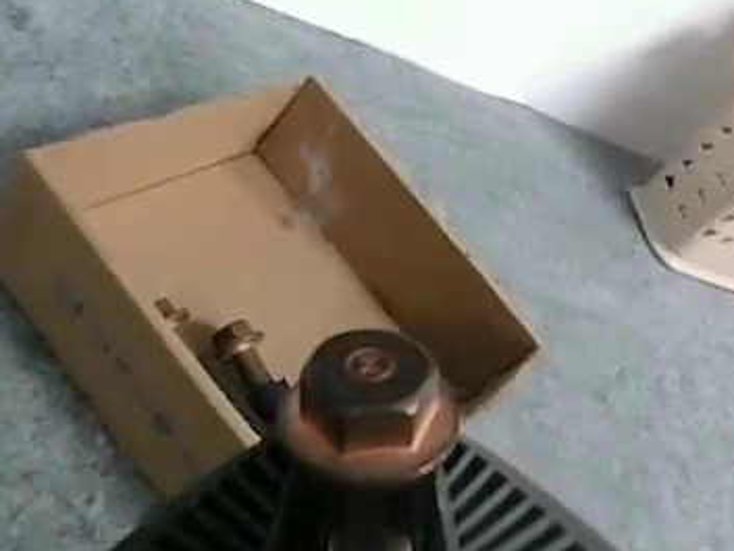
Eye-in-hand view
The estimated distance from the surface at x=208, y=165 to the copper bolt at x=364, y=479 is 31.5 cm.
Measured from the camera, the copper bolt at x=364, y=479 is 11.0 cm away.
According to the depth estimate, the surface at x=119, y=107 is 40.8 cm from the camera.
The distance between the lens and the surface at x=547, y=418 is 44.5 cm.
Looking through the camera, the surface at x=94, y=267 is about 28.7 cm away.
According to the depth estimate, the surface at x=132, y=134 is 32.9 cm from the camera.
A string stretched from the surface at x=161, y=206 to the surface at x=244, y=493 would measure 28.5 cm.
